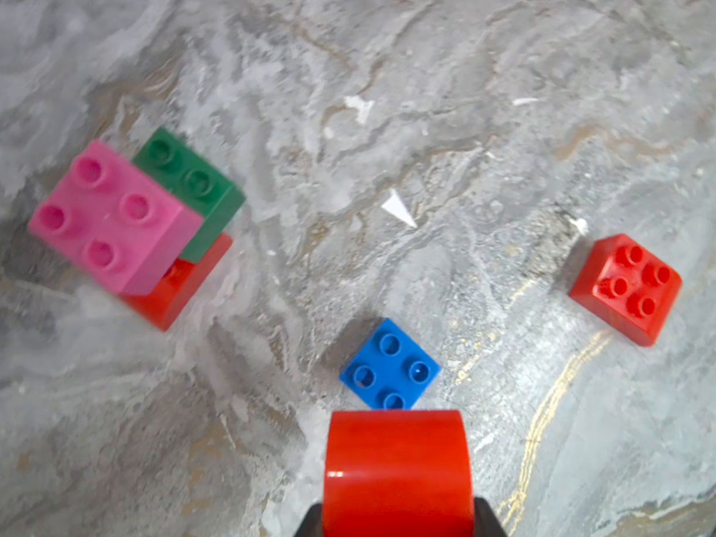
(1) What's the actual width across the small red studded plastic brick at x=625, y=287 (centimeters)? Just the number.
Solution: 4.4
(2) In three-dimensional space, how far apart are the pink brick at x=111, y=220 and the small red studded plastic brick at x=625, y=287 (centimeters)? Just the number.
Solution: 20.0
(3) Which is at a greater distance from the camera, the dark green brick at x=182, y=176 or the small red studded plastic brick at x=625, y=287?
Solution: small red studded plastic brick
